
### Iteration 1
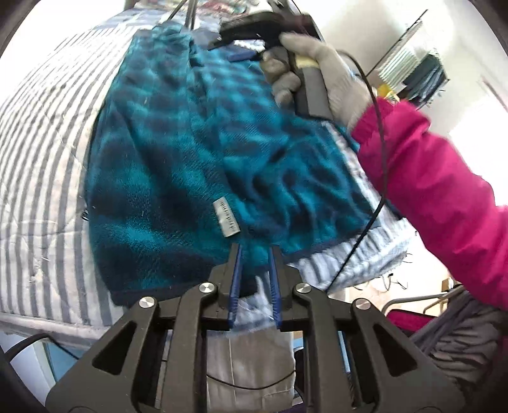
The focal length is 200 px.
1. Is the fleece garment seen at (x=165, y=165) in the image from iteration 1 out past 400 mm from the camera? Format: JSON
{"estimate": false}
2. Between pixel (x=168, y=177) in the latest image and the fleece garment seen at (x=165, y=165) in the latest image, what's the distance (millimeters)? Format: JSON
{"estimate_mm": 13}

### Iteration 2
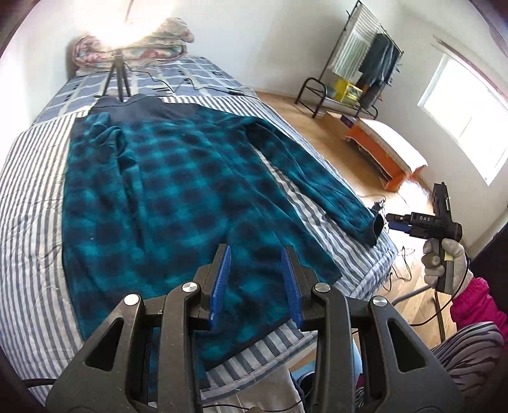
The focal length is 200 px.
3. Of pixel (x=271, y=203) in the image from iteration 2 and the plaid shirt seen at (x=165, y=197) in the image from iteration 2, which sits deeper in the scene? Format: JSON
{"estimate": "pixel (x=271, y=203) in the image from iteration 2"}
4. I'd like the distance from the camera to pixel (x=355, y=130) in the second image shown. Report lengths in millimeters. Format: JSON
{"estimate_mm": 1676}

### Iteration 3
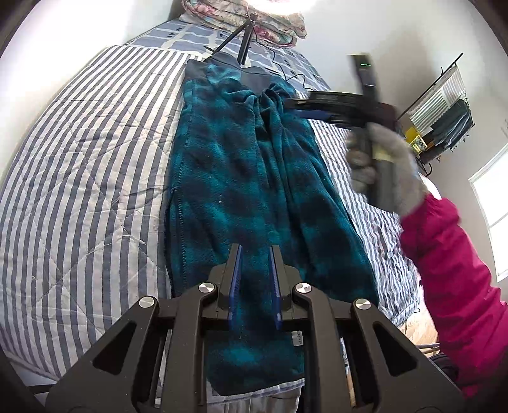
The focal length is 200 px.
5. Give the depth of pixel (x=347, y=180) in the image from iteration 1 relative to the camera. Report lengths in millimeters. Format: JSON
{"estimate_mm": 311}
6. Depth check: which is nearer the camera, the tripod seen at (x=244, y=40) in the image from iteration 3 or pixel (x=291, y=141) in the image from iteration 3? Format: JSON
{"estimate": "pixel (x=291, y=141) in the image from iteration 3"}
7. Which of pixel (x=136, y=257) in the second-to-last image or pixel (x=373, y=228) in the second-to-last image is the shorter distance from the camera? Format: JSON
{"estimate": "pixel (x=136, y=257) in the second-to-last image"}
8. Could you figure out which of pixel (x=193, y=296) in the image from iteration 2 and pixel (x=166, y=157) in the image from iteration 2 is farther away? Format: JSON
{"estimate": "pixel (x=166, y=157) in the image from iteration 2"}
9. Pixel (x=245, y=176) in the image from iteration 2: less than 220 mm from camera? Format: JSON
{"estimate": false}
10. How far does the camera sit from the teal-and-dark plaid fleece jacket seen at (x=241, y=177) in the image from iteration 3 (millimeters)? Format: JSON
{"estimate_mm": 262}
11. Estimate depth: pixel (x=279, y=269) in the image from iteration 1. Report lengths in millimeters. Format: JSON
{"estimate_mm": 92}
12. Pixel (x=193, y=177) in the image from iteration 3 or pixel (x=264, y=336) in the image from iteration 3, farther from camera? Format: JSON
{"estimate": "pixel (x=193, y=177) in the image from iteration 3"}
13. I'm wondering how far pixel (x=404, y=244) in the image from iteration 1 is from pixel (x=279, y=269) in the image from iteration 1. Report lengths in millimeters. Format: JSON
{"estimate_mm": 415}
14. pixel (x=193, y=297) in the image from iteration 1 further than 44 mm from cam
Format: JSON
{"estimate": true}
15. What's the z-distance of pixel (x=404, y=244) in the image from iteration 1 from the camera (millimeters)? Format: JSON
{"estimate_mm": 339}
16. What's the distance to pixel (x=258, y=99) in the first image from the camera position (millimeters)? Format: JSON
{"estimate_mm": 322}
